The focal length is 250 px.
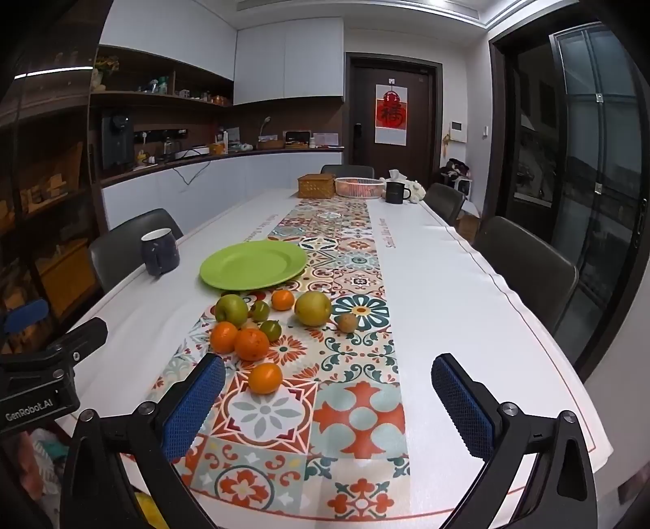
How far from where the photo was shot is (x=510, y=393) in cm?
22.7

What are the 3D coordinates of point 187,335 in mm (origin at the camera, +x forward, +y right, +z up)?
(317, -205, -81)

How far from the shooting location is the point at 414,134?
7.227 feet

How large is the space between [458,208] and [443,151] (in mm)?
1723

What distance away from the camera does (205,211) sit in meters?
1.534

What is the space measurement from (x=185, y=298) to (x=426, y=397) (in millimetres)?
411

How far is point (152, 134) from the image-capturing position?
1.228 meters

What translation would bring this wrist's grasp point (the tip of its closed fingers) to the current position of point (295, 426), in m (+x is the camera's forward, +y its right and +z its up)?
(0.083, -0.033, -0.105)

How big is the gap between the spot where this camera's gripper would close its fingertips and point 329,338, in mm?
202

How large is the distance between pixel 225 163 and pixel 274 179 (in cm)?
54.1

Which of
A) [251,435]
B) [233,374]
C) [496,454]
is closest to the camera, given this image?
[496,454]

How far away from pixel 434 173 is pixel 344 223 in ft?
6.544

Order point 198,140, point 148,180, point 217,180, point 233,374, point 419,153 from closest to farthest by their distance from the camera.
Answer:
point 233,374, point 148,180, point 217,180, point 198,140, point 419,153

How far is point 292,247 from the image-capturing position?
1.798ft

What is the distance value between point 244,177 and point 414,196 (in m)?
1.614

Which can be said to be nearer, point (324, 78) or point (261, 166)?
point (324, 78)

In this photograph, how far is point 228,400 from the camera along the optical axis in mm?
233

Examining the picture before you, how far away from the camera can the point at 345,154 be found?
2.158 m

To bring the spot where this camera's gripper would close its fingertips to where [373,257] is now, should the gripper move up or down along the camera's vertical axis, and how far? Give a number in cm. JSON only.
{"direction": "up", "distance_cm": 8.7}

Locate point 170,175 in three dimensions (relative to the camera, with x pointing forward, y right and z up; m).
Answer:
(1.118, -0.897, 0.591)

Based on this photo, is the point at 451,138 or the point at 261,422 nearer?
the point at 261,422

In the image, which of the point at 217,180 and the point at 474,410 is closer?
the point at 474,410

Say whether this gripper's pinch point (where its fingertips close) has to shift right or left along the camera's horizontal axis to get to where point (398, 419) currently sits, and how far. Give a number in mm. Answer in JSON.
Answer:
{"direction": "right", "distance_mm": 69}

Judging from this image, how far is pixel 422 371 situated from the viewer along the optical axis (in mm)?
273

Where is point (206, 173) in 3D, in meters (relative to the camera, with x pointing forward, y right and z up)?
(1.466, -0.843, 0.730)

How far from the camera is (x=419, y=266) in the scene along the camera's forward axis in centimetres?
52.1

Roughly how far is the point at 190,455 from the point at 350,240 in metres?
0.580
